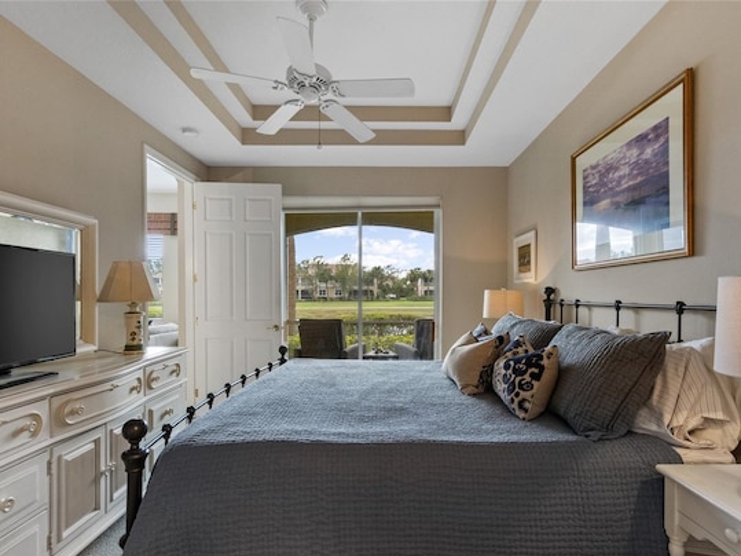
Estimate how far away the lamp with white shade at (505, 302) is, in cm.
356.2
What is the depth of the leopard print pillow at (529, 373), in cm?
167.4
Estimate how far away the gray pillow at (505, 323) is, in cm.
270.3
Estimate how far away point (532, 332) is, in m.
2.19
